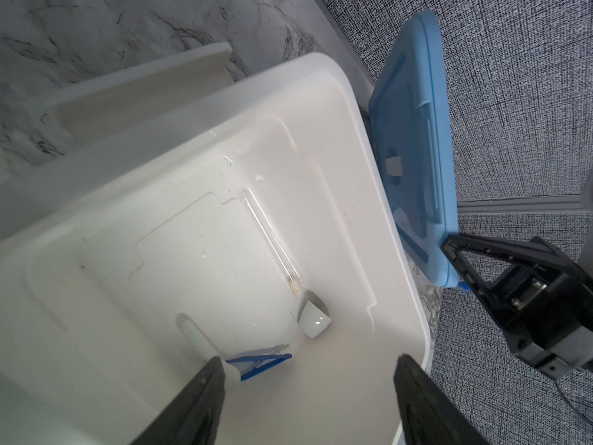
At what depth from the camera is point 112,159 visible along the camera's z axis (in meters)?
0.097

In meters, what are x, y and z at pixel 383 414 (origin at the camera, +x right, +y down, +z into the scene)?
(0.094, 0.192, 0.257)

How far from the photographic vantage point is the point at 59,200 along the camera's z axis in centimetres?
8.8

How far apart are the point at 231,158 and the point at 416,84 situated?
213mm

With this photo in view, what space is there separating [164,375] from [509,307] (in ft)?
1.090

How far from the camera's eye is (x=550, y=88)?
0.454 metres

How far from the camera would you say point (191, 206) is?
0.926ft

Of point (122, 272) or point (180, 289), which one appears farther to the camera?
point (180, 289)

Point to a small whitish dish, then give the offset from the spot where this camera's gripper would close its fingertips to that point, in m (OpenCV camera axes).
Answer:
(314, 322), offset (0.023, 0.085, 0.270)

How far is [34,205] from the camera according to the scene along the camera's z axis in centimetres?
8.4

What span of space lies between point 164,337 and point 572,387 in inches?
35.94

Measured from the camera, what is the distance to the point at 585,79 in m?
0.421

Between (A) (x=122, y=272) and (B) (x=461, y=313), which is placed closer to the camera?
(A) (x=122, y=272)

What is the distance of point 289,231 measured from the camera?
1.179ft

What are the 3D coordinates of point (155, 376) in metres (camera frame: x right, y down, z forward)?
(-0.144, 0.148, 0.259)

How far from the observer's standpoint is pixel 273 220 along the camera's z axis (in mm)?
353

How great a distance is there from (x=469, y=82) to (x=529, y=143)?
242 mm

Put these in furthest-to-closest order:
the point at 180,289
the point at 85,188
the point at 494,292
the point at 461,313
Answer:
the point at 461,313, the point at 180,289, the point at 494,292, the point at 85,188

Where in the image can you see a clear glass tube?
(270,243)
